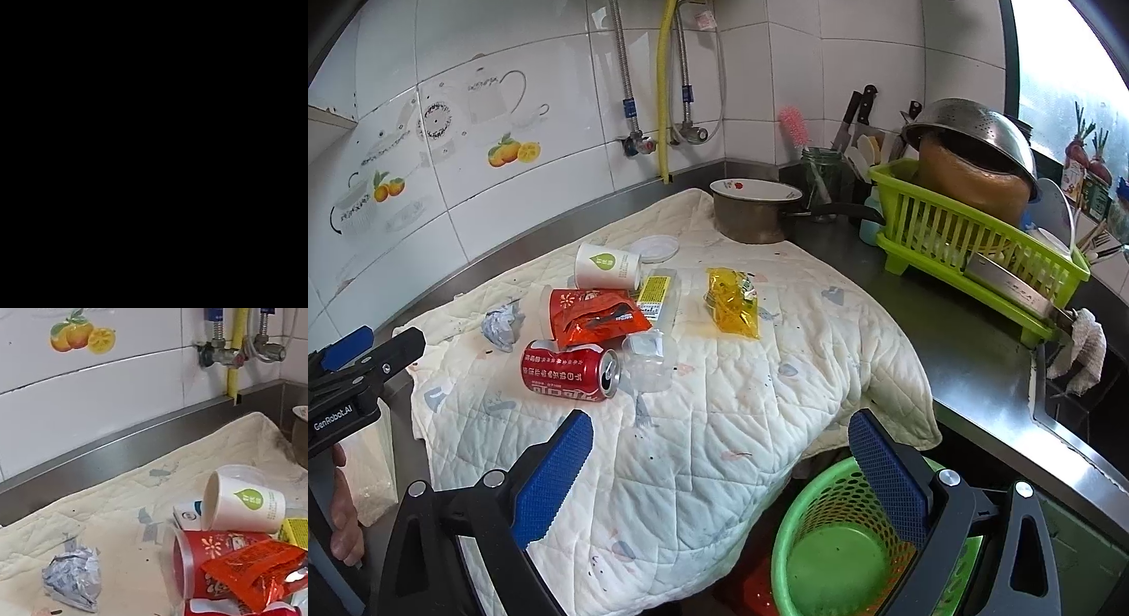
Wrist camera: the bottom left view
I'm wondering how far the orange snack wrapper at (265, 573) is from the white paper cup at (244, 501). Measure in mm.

102

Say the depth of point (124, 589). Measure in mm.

397

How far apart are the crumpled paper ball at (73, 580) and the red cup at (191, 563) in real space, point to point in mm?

127

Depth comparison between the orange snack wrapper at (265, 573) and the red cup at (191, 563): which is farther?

red cup

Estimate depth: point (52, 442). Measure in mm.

469

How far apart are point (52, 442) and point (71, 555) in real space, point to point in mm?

163

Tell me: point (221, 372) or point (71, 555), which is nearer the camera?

point (71, 555)

